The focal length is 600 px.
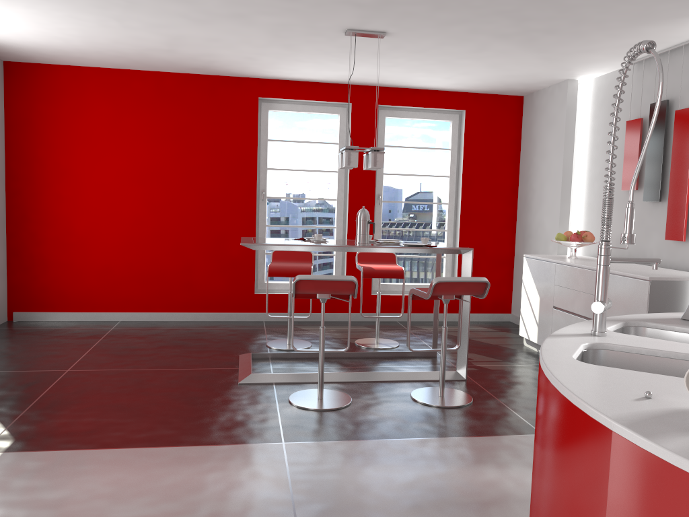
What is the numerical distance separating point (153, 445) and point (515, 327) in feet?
15.0

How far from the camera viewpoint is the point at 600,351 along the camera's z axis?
186 cm

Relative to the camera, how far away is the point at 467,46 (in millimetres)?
4815

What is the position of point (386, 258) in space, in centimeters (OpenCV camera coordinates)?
(40, 0, 574)

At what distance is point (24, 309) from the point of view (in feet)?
20.1

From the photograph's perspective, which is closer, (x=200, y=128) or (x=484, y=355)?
(x=484, y=355)

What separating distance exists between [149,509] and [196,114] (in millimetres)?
4597

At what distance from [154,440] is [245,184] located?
3649mm

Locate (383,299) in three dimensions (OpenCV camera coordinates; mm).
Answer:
(445, 468, 6746)

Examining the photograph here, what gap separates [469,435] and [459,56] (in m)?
3.26

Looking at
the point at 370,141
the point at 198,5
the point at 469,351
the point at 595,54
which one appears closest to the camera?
the point at 198,5

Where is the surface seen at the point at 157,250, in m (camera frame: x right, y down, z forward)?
(-1.98, -0.08, 6.29)

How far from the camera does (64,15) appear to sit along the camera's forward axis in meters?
4.37

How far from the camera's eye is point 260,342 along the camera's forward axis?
5.50m

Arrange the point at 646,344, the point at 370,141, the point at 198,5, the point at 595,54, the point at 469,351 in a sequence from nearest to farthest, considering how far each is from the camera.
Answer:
the point at 646,344
the point at 198,5
the point at 595,54
the point at 469,351
the point at 370,141

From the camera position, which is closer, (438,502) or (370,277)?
(438,502)

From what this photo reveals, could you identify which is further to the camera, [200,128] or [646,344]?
[200,128]

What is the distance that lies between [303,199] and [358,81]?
4.58 feet

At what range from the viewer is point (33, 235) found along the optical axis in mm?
6078

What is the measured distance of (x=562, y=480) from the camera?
136 cm

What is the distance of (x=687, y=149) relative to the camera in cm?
448

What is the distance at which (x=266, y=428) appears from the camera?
3.41 m

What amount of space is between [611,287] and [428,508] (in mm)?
2530
